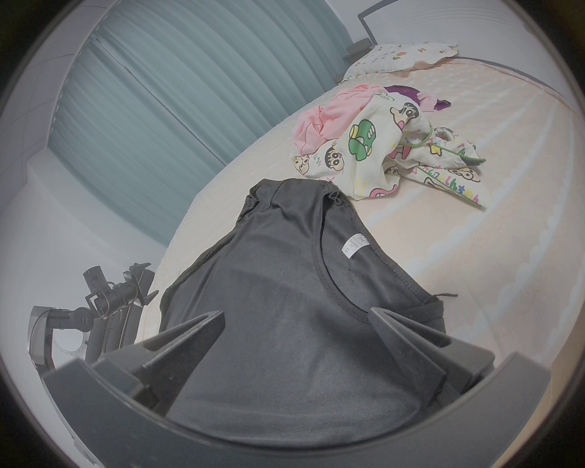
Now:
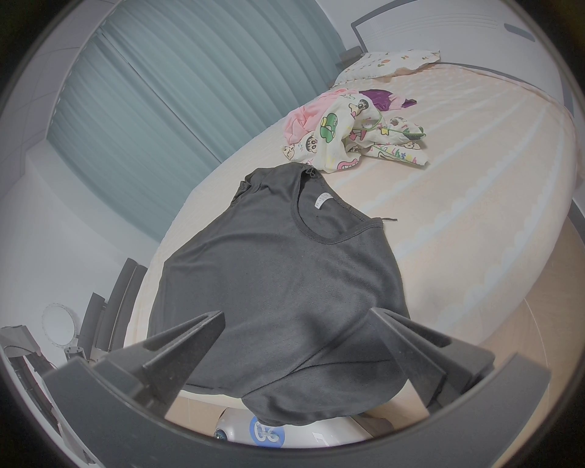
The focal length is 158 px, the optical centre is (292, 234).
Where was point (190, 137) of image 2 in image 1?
[192, 139]
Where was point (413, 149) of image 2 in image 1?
[473, 181]
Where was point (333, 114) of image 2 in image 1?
[367, 121]
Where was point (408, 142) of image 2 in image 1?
[464, 168]
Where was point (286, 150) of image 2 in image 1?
[298, 163]
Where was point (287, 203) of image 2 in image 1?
[307, 239]
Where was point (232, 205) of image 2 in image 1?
[237, 226]
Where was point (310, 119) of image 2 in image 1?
[329, 123]
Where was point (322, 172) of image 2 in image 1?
[349, 198]
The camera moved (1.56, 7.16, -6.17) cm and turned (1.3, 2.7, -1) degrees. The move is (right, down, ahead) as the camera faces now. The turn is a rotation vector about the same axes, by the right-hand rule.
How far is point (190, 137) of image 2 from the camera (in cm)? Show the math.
In image 1: (192, 139)
Lens distortion: too large to triangulate
Estimated depth ≈ 125.3 cm
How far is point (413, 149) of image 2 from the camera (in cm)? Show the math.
In image 1: (473, 181)
Lens distortion: too large to triangulate
Estimated depth ≈ 17.6 cm
